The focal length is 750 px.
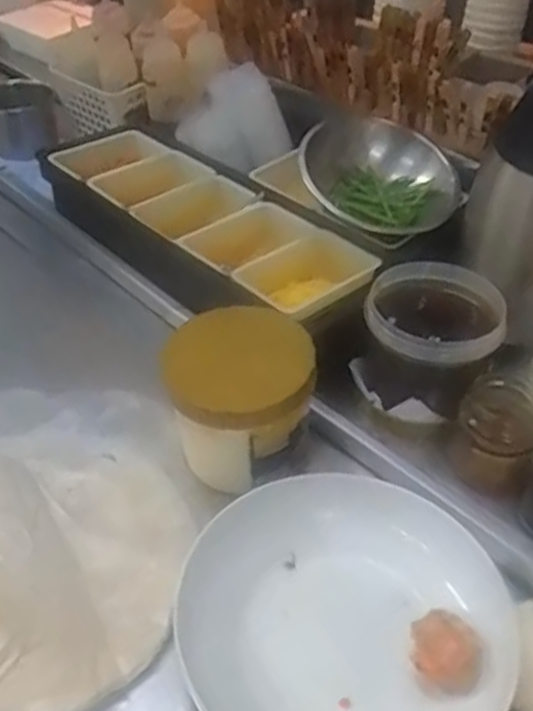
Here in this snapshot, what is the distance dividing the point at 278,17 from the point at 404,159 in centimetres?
28.0

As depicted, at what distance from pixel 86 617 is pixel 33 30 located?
1231mm

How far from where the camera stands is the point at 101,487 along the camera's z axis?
59.6 cm

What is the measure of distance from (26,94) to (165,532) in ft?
2.681

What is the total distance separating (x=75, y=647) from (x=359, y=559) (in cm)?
21.6

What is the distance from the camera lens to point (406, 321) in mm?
710

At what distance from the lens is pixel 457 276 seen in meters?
0.683

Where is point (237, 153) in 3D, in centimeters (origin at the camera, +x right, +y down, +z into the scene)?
(-3.7, -25.7, 93.5)

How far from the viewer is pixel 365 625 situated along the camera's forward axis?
1.832 ft

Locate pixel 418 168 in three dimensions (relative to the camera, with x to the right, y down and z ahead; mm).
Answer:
(165, -203, 805)

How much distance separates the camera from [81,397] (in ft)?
2.149

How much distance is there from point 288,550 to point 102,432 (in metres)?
0.185

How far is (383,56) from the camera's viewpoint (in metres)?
0.827

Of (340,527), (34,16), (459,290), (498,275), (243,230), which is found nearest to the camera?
(340,527)

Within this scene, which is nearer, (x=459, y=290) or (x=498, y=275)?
(x=459, y=290)

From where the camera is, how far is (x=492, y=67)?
46.86 inches

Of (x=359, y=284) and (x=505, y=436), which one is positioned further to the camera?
(x=359, y=284)

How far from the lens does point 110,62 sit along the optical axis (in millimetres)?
1050

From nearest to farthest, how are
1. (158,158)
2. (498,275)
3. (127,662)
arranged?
(127,662) < (498,275) < (158,158)

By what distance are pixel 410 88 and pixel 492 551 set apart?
1.623 feet

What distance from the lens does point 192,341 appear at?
597 millimetres

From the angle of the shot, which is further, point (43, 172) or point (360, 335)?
point (43, 172)

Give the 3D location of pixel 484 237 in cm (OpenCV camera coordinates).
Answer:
(21.8, -11.8, 74.5)
